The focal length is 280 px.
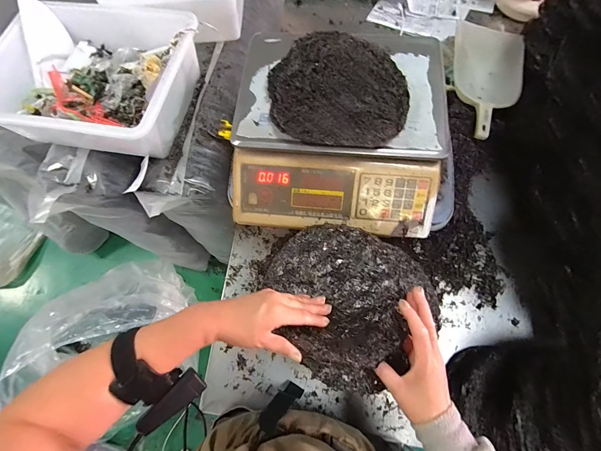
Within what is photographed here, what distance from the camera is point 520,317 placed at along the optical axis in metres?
0.580

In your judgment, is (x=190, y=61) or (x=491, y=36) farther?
(x=491, y=36)

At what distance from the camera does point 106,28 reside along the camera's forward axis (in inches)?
22.68

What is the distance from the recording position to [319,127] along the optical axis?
39.0cm

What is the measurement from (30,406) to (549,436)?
0.621m

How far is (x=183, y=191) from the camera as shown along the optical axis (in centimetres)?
52.3

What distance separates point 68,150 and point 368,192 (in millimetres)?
591

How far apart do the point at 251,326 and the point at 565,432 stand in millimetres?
450

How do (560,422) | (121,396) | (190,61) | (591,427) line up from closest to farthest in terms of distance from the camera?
1. (121,396)
2. (591,427)
3. (560,422)
4. (190,61)

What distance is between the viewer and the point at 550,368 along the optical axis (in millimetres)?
418

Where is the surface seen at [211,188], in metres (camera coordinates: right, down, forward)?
(-0.171, -0.072, 0.549)

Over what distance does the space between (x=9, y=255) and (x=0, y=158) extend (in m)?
0.617

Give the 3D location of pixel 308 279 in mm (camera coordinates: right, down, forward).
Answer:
(11, 76, 396)

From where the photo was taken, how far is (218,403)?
0.560 metres

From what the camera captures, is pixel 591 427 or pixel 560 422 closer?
pixel 591 427

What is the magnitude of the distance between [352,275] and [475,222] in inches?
16.74

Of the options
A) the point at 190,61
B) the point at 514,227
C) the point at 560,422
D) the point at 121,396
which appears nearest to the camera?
the point at 121,396

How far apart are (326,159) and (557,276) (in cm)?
52.4

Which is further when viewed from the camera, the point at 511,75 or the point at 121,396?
the point at 511,75

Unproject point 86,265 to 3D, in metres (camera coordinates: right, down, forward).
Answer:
(-0.983, 0.182, 1.305)

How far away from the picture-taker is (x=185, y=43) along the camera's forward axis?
0.497 metres

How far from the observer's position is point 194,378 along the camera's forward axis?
31.7cm

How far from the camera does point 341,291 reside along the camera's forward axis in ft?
1.246
